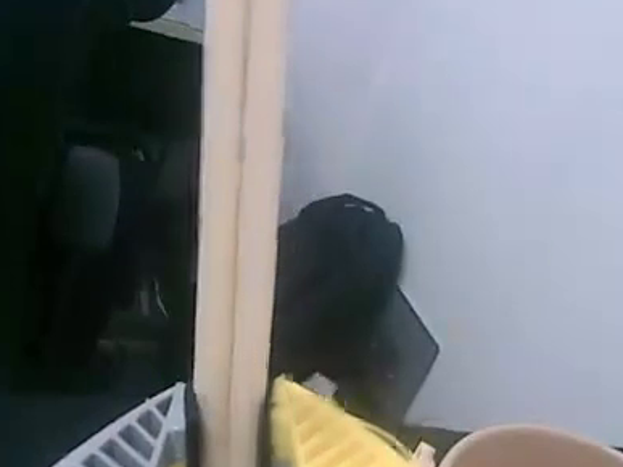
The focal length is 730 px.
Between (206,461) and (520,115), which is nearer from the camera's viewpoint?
(206,461)

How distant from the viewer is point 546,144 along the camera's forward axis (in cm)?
94.3

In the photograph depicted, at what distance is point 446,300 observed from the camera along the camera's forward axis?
1059 millimetres

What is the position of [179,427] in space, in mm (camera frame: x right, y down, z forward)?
(-20, 30, 110)

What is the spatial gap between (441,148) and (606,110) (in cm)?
27.1

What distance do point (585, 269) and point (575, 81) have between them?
0.751 feet

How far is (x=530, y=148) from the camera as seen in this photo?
0.962 metres

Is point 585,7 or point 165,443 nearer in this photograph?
point 165,443

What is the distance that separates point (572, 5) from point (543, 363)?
437 millimetres

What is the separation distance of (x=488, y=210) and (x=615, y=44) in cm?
25.2

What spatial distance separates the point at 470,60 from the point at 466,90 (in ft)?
0.141

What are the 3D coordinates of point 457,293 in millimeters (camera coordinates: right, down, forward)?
(206, 86, 1042)

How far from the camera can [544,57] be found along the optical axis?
960 mm

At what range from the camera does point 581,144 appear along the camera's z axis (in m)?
0.898

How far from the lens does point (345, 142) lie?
1.304 m

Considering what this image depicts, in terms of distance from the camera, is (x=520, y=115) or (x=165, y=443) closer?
(x=165, y=443)

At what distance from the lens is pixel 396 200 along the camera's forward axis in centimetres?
117.5

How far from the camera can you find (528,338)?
932mm

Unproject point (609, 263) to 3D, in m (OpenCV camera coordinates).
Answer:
(0.336, 0.035, 0.849)

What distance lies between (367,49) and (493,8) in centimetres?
27.7

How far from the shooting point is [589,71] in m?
0.900
